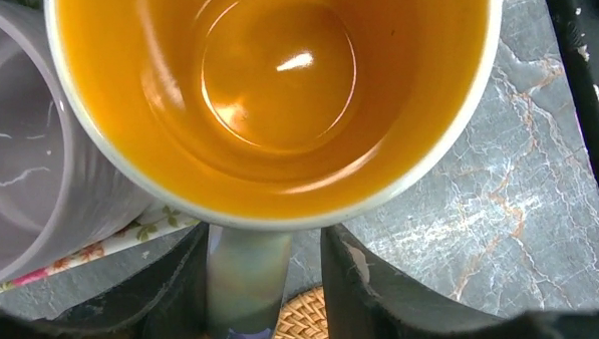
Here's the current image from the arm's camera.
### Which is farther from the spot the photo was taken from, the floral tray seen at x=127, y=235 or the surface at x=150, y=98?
the floral tray seen at x=127, y=235

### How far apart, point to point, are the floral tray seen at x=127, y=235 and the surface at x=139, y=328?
15 cm

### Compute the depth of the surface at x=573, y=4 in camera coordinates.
20 cm

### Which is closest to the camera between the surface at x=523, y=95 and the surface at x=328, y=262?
the surface at x=328, y=262

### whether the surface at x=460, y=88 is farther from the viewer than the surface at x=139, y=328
yes

